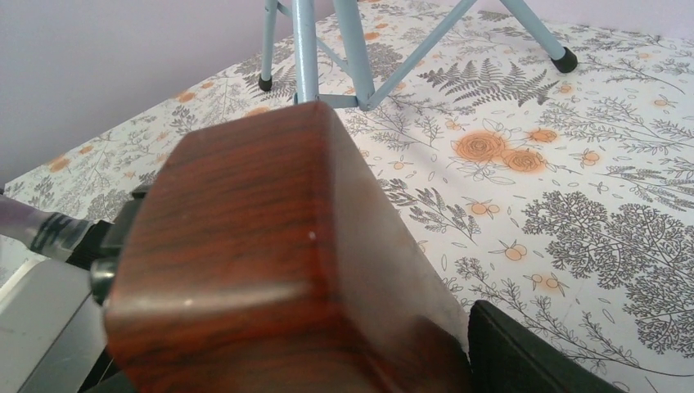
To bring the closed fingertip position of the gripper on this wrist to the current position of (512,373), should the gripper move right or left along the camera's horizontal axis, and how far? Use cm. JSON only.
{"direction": "right", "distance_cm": 3.1}

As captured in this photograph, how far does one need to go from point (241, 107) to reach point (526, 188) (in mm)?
384

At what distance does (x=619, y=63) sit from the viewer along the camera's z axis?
14.48 inches

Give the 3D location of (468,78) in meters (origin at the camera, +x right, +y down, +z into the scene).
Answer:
(0.142, -0.144, 0.416)

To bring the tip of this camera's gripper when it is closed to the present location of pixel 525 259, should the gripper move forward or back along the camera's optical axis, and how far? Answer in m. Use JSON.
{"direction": "forward", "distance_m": 0.146}

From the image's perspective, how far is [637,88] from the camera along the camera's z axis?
0.334 metres

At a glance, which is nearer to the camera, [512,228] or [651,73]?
[512,228]

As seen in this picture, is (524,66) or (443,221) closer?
(443,221)

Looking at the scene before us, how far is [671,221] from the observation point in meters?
0.235

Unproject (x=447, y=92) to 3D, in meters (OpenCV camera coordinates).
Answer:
(0.114, -0.124, 0.404)

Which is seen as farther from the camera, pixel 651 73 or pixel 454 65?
pixel 454 65

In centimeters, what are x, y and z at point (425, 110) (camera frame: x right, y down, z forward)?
(8.5, -9.8, 38.8)

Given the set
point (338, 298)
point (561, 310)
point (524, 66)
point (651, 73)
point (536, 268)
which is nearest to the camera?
point (338, 298)

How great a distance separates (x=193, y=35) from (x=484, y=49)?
0.477 metres

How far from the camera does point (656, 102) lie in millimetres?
316

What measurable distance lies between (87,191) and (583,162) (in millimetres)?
541

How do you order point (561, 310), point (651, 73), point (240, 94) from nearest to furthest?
point (561, 310) → point (651, 73) → point (240, 94)

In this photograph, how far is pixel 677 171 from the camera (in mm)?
261

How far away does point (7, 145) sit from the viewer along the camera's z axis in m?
0.522

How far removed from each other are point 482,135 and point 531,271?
0.502 feet

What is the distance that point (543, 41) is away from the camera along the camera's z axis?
0.346m

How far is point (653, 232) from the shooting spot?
0.233m

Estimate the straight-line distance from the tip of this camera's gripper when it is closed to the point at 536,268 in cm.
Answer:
18.7

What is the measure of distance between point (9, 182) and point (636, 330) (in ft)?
2.539

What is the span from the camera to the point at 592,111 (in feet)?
1.071

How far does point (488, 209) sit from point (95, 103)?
2.015 feet

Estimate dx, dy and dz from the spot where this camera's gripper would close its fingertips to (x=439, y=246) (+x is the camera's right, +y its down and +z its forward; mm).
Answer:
(67, 1, 169)
